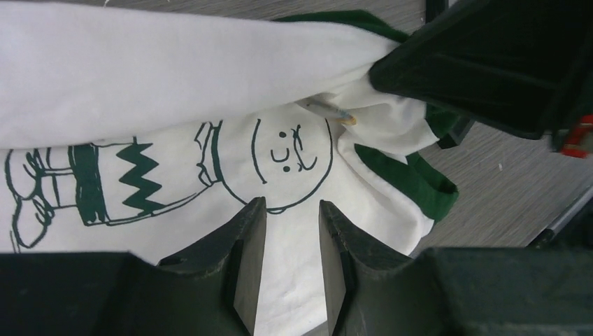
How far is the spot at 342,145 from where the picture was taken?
23.8 centimetres
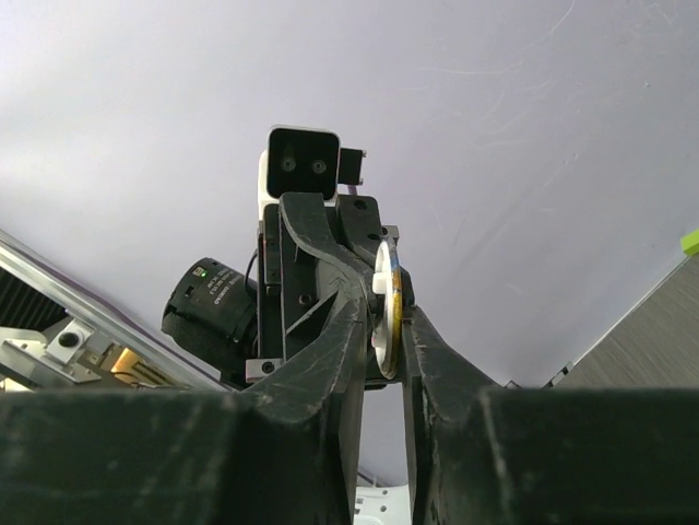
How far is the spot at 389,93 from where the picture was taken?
59.2 centimetres
